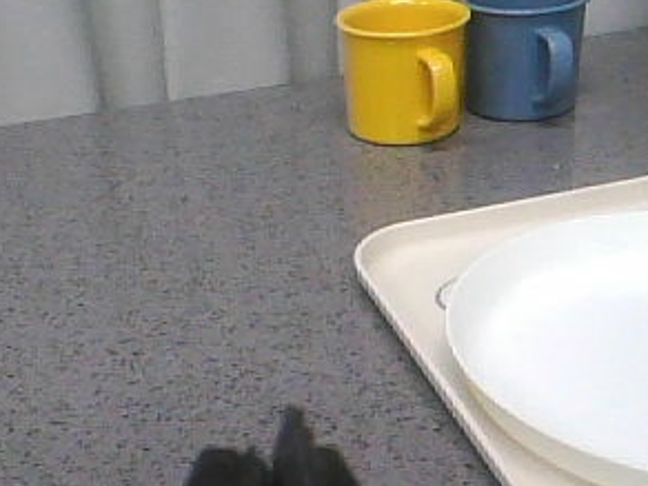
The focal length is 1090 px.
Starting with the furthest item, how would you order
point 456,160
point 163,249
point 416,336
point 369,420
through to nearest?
1. point 456,160
2. point 163,249
3. point 416,336
4. point 369,420

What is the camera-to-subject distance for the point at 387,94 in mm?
623

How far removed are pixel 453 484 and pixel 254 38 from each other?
43.8 centimetres

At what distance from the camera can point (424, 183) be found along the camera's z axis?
1.931ft

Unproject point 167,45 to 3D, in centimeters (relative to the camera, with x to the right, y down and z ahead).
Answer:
(-10.3, -13.0, 71.7)

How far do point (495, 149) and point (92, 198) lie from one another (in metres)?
0.23

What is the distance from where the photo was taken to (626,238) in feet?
1.59

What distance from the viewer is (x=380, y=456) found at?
37.7 cm

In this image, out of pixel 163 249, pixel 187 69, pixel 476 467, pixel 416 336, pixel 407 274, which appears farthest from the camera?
pixel 187 69

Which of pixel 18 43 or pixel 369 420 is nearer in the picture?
pixel 369 420

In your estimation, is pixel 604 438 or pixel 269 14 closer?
pixel 604 438

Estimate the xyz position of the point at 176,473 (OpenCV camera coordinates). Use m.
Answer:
(-0.051, 0.080, 0.373)

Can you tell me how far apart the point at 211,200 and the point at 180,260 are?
0.07 m

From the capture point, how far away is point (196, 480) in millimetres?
109

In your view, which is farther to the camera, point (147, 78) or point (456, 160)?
point (147, 78)

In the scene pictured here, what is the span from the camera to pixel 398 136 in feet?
2.08

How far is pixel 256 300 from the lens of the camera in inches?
18.90

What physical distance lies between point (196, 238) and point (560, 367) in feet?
0.67

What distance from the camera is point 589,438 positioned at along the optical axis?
0.38 metres

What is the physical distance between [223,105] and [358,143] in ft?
0.39

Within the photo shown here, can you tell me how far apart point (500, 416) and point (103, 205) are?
0.933 ft

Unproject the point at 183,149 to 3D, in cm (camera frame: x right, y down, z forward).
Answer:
(-8.5, -5.6, 65.1)

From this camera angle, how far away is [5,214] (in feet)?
1.89
